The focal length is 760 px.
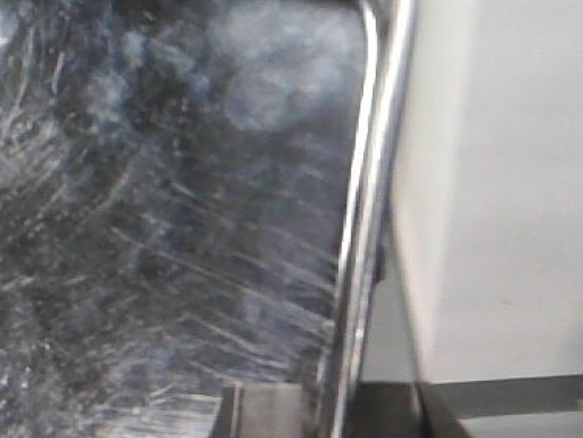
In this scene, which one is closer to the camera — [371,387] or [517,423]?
[371,387]

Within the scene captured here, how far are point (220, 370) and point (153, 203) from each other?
4.3cm

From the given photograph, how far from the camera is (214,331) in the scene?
0.571 feet

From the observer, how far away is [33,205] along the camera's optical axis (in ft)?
0.616

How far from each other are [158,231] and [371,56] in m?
0.065

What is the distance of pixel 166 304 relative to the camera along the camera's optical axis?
177mm

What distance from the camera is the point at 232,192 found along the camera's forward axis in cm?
17.7

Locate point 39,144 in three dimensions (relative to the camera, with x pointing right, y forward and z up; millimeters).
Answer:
(-60, 187, 18)

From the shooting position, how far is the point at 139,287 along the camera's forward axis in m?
0.179

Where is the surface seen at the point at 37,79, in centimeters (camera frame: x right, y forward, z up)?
(-6.0, 18.6, 3.3)

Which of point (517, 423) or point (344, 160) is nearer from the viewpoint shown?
point (344, 160)

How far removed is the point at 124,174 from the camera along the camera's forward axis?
0.606ft

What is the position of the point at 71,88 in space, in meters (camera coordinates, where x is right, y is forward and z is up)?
(-0.052, 0.184, 0.031)

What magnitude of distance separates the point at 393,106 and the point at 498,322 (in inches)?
41.36

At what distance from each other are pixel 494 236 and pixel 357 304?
0.935 meters

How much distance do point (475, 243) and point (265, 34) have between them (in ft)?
2.933

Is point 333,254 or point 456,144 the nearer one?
point 333,254

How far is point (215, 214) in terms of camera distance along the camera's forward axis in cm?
17.9

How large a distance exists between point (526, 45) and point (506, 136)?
4.30 inches

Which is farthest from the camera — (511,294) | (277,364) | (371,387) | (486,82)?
(511,294)

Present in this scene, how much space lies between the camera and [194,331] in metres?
0.176

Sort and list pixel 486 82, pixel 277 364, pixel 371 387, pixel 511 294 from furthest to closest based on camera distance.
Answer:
pixel 511 294 > pixel 486 82 > pixel 277 364 > pixel 371 387

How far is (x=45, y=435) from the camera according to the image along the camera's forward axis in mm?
171
